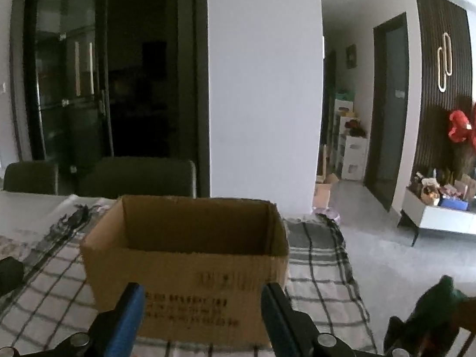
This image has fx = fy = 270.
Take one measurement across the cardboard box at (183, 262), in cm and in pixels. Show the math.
Real size ≈ 20.3 cm
Opposite edges: (180, 342), (186, 197)
Apparent size = √((186 − 180)² + (342 − 197)²) = 145 px
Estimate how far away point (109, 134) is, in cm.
163.7
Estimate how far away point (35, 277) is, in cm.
44.3
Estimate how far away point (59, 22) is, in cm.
132.4
